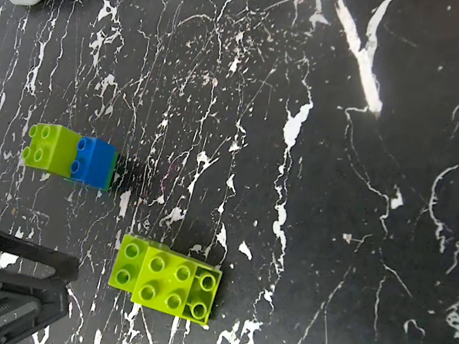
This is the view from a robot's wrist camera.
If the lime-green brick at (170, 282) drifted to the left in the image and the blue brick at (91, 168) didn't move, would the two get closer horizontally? yes
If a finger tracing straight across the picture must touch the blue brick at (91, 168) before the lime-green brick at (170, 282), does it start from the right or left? left
